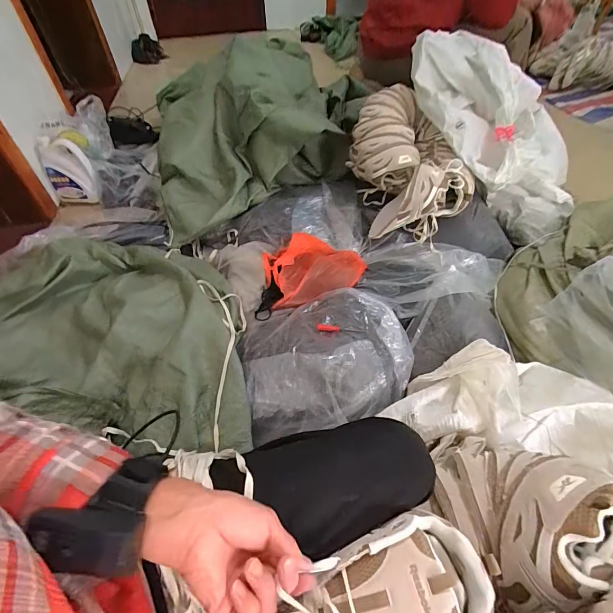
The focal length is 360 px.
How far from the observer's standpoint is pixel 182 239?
1056mm

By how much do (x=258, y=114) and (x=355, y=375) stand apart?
0.767 meters

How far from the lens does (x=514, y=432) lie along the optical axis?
0.673 meters

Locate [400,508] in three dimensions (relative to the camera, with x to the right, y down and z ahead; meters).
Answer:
(0.096, 0.207, 0.361)

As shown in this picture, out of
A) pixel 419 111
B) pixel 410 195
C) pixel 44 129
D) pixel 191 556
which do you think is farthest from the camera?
pixel 44 129

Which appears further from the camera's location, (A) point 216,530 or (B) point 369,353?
(B) point 369,353

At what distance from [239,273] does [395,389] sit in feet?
1.553

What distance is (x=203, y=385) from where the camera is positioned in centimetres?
68.5

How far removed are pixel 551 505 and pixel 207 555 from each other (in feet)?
1.074

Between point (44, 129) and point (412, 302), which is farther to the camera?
point (44, 129)

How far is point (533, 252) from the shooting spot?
1001 millimetres

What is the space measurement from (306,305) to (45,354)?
0.629 meters

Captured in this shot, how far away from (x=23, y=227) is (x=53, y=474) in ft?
4.500

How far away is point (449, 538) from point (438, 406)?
397 mm

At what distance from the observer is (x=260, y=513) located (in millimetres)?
284

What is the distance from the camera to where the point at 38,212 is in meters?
1.302

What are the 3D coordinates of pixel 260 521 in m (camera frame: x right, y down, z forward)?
(-0.037, 0.170, 0.278)

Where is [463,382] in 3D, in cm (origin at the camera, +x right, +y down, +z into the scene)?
(31.9, 15.5, 72.7)

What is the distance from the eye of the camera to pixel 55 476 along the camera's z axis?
24.6 cm

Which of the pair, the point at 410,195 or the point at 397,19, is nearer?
the point at 410,195

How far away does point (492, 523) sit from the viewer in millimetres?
389

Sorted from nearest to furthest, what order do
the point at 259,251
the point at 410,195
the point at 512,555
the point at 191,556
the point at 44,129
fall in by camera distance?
the point at 191,556 < the point at 512,555 < the point at 410,195 < the point at 259,251 < the point at 44,129

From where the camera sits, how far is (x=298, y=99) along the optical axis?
1.202m
